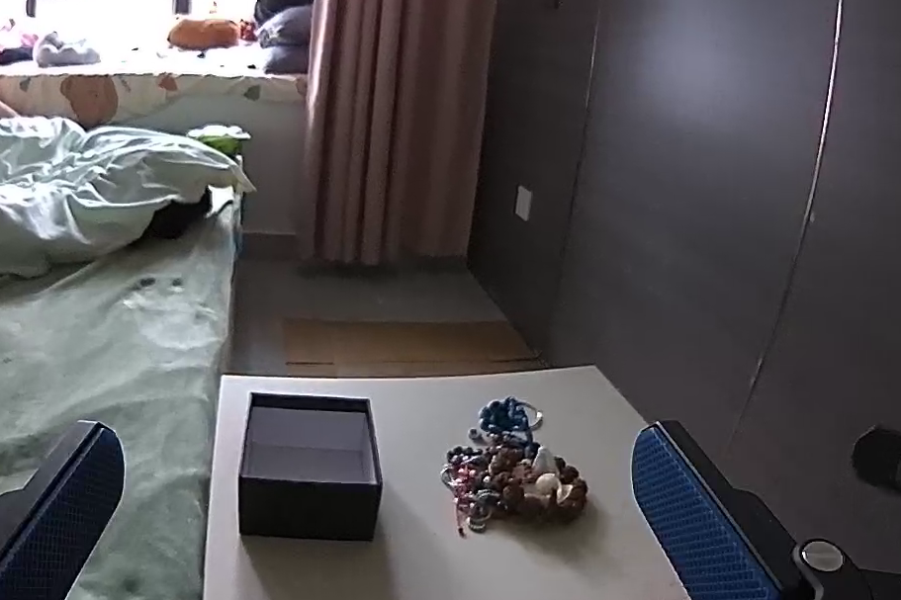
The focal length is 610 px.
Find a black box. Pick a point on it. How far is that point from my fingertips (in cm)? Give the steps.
Where the fingertips would meet: at (372, 405), depth ≈ 13.1 cm
Black box: at (311, 454), depth ≈ 46.1 cm
Ahead = object depth - fingertip depth = 46.1 - 13.1 = 33.0 cm
Right of the fingertips ≈ -4.9 cm
Down from the fingertips ≈ 12.9 cm
Straight-line distance = √(ahead² + right² + down²) = √(33.0² + (-4.9)² + 12.9²) = 35.8 cm
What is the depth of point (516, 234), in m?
1.807
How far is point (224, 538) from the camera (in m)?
0.411
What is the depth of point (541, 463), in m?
0.499
